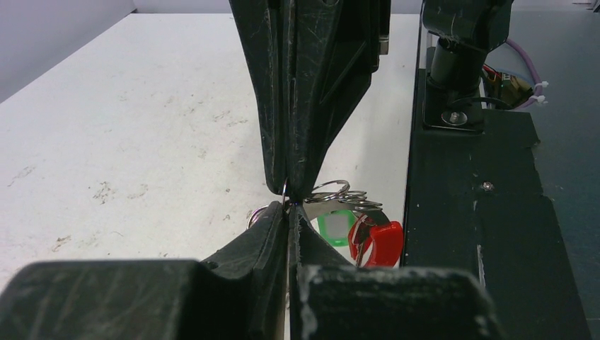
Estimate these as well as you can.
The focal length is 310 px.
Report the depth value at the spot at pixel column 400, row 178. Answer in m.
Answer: about 0.337 meters
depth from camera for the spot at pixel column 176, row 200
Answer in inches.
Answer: about 13.8 inches
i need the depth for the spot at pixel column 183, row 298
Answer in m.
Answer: about 0.031 meters
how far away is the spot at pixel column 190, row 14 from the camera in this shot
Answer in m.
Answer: about 0.715 meters
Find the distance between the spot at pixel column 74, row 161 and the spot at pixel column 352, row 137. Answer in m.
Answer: about 0.378 meters
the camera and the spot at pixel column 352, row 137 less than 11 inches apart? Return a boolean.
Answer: false
